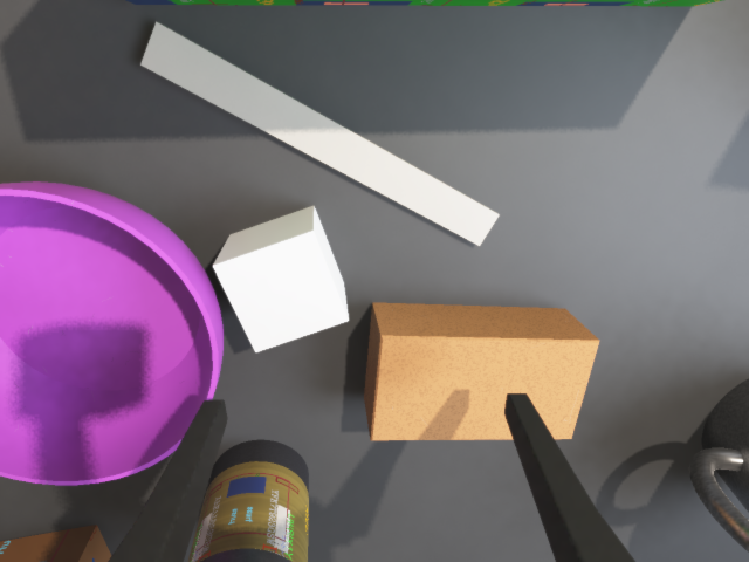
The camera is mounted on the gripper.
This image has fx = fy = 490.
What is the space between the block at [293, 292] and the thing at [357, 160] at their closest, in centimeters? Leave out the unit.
1.8
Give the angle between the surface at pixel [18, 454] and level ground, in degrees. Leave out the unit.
87
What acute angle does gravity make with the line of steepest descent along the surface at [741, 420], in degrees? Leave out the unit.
8
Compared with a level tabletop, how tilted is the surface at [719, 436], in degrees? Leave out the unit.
81
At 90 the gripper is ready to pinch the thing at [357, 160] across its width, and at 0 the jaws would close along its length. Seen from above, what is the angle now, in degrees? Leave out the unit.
30
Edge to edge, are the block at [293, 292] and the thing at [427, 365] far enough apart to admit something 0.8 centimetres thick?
yep
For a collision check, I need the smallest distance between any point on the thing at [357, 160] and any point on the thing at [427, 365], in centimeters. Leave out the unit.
3.0
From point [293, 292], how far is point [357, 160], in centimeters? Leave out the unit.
5.8
